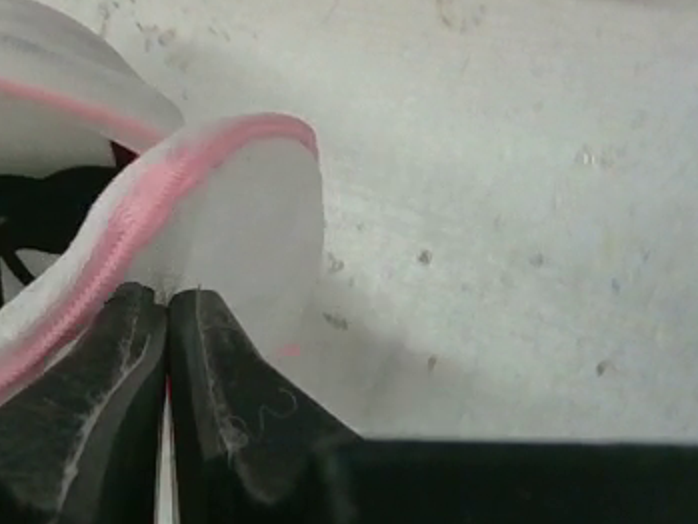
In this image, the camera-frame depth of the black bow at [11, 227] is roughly 13in.
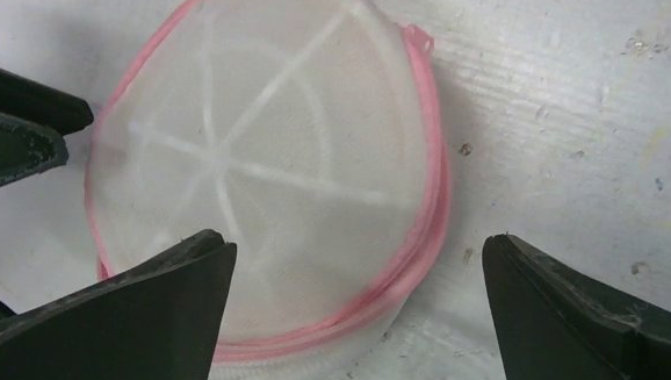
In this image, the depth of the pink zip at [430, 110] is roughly 7in.
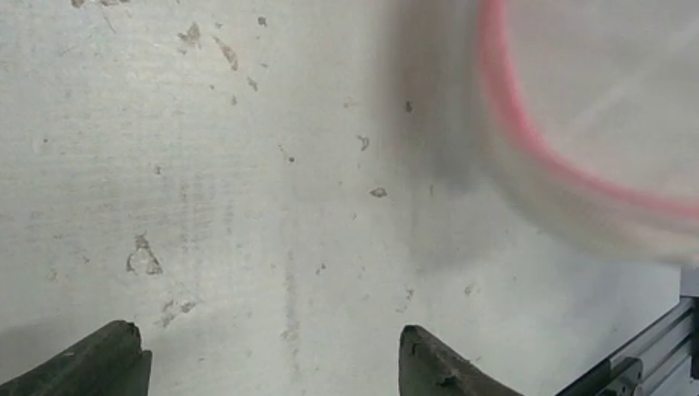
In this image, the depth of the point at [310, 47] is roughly 10in.
